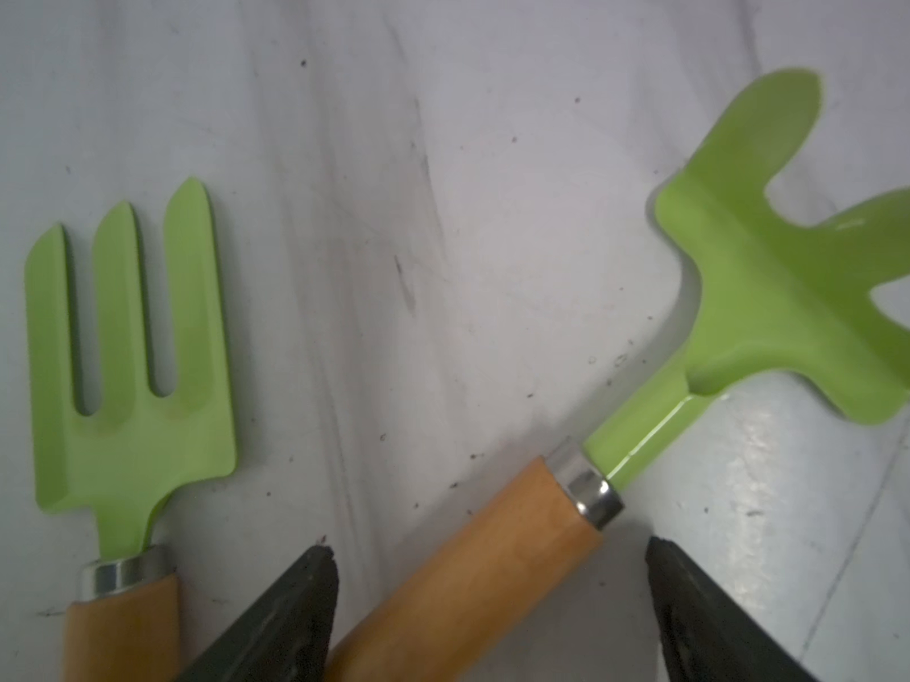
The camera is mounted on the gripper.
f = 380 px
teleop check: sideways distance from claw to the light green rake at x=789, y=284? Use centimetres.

right 7.1

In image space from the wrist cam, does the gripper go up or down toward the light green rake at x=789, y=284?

up

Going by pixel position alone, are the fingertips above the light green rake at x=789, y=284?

no

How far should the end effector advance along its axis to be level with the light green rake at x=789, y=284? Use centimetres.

2.1

